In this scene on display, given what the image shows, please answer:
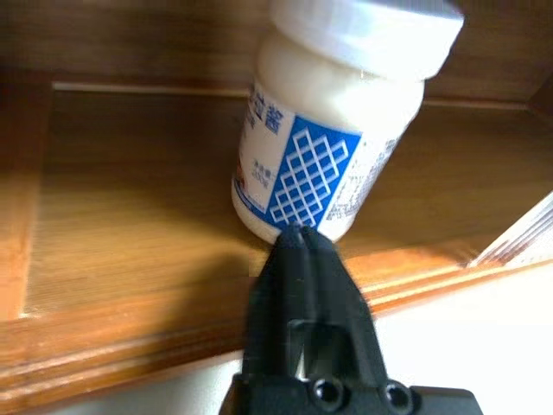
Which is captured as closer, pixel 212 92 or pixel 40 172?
pixel 40 172

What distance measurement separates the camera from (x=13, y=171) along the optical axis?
0.467 feet

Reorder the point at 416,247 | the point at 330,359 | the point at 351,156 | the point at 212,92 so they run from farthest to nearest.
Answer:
the point at 212,92
the point at 416,247
the point at 351,156
the point at 330,359

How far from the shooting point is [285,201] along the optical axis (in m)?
0.12

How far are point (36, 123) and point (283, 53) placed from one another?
13.9cm

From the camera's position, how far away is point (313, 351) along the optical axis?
7.3cm

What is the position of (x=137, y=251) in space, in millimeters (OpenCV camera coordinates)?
(-47, 14, 116)

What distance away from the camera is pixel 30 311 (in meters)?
0.10

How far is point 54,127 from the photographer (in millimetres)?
155

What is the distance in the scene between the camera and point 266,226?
0.12 metres

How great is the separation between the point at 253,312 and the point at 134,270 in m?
0.05

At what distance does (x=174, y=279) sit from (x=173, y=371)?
2.8cm

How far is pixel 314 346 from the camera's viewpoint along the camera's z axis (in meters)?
0.07

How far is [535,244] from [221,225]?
0.477 ft

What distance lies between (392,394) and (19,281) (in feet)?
0.36

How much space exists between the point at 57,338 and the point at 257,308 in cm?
5.8

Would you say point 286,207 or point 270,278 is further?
point 286,207

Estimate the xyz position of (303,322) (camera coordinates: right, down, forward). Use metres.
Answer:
(0.005, 0.022, 0.067)

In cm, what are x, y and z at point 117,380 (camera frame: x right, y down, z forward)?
(-4.1, 4.4, 8.7)

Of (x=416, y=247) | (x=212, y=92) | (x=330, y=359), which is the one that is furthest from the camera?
(x=212, y=92)

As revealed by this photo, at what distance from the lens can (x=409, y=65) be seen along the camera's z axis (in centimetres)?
8.8

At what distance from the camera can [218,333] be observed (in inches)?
3.96

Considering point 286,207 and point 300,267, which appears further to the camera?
point 286,207
